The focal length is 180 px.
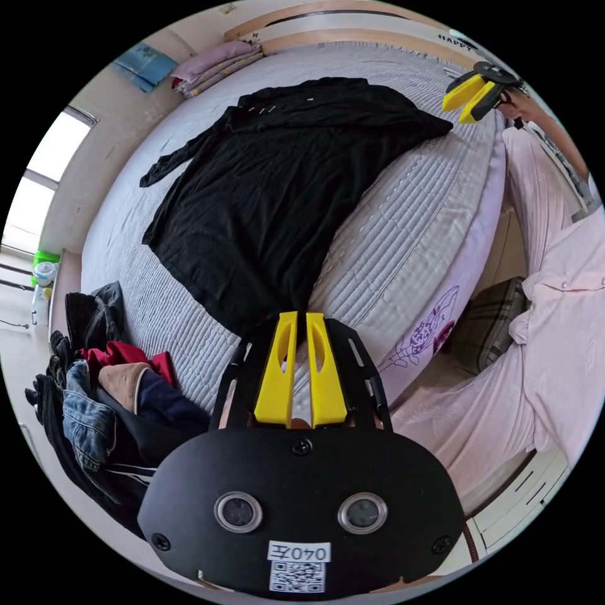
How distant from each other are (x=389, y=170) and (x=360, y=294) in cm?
19.0

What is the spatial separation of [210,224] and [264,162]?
141mm

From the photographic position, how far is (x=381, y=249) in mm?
186

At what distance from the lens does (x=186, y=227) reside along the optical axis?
26.9 centimetres

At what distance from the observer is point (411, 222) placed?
18.0 cm

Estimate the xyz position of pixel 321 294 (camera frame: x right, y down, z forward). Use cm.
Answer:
(1.6, -1.3, 19.8)

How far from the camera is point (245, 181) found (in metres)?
0.244

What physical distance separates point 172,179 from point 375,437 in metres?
0.647

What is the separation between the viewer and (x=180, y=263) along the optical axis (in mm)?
264

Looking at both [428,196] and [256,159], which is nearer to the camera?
[428,196]

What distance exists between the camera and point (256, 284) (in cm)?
20.9

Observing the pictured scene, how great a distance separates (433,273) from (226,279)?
26.0 centimetres

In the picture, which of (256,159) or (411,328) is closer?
(411,328)

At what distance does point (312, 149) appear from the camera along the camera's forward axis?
0.710ft

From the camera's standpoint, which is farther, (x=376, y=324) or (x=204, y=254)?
(x=204, y=254)

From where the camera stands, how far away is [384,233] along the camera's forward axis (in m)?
0.187

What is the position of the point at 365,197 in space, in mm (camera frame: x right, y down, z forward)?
(75, -140, 197)

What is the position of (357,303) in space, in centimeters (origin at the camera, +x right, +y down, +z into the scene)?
(5.4, -0.3, 18.6)

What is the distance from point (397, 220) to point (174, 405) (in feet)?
1.318

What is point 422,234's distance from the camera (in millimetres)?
176

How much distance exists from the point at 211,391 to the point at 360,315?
235 mm
